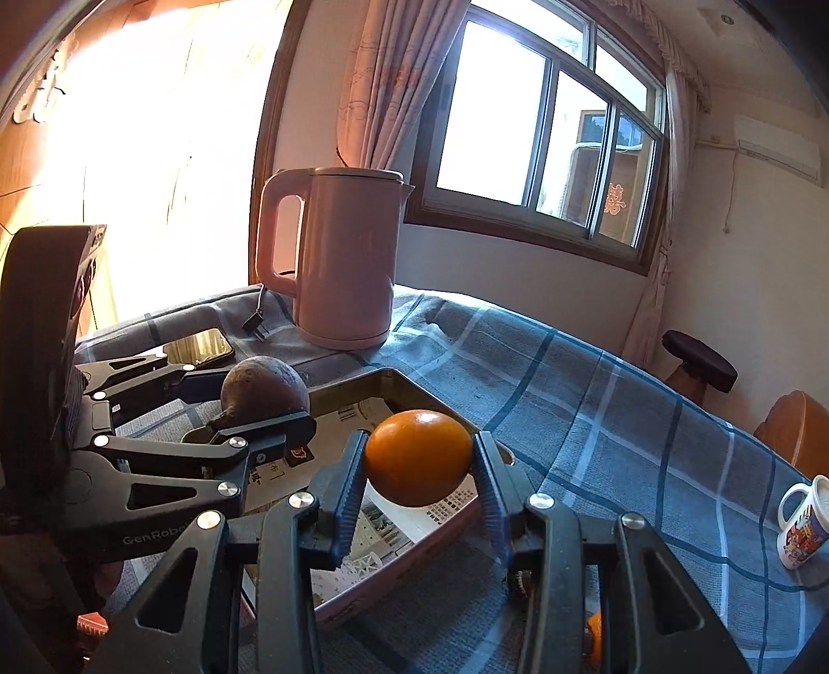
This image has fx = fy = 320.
[request] Which item needs a wide doorway for the arm to carry it through, the small yellow fruit at (x=418, y=452) or the pink kettle at (x=341, y=289)?
[reply] The pink kettle.
[request] If a depth map placed the small yellow fruit at (x=418, y=452) at the distance where the pink kettle at (x=341, y=289) really is, would the mapped distance for the small yellow fruit at (x=418, y=452) be too high or too low?
[reply] Too high.
[request] To slide the blue checked cloth at (x=600, y=436) to the horizontal centre of the photo, which way should it move, right or left?
[reply] Left.
[request] With equal real widths, which would appear wider in the image: the pink kettle at (x=341, y=289) or the small yellow fruit at (x=418, y=452)?
[reply] The small yellow fruit.
